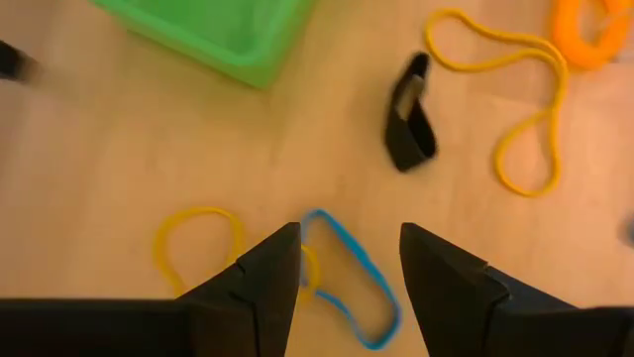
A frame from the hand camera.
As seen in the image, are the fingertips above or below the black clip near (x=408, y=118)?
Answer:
Below.
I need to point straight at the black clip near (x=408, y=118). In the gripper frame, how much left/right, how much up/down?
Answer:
Right by 35 millimetres; up by 30 millimetres.
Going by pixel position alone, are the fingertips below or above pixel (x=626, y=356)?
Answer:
Above.
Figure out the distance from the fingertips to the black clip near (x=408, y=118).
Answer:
82 millimetres.
